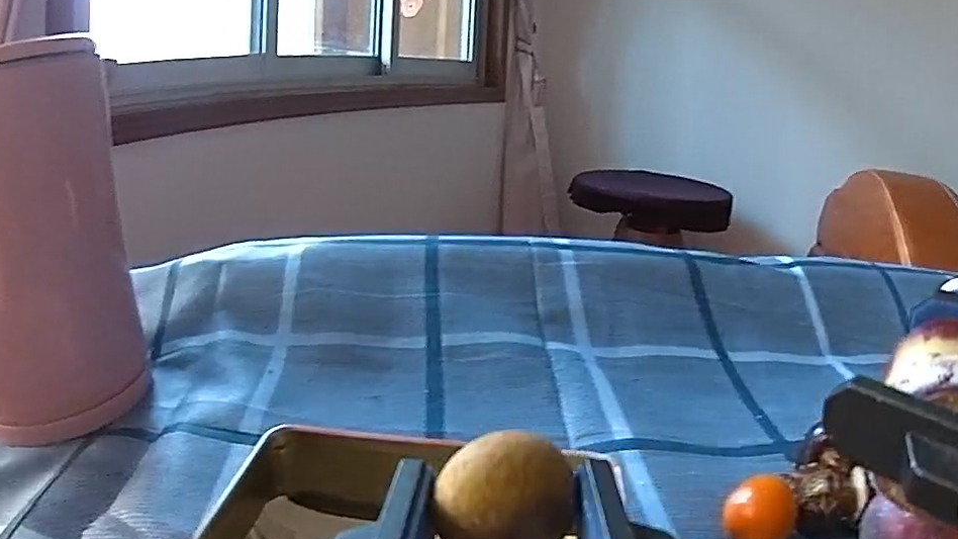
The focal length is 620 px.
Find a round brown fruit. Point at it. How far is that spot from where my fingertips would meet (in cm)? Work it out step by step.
Where the fingertips would meet: pixel (502, 483), depth ≈ 13.1 cm
Round brown fruit: pixel (501, 499), depth ≈ 10.5 cm
Ahead = object depth - fingertip depth = 10.5 - 13.1 = -2.6 cm
Right of the fingertips ≈ 0.0 cm
Down from the fingertips ≈ -0.4 cm
Straight-line distance = sqrt(ahead^2 + right^2 + down^2) = sqrt((-2.6)^2 + 0.0^2 + (-0.4)^2) = 2.6 cm
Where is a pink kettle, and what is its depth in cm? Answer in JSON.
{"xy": [35, 330], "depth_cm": 27.6}
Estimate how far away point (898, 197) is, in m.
1.266
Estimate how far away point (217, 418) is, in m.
0.322
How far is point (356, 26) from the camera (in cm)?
166.3
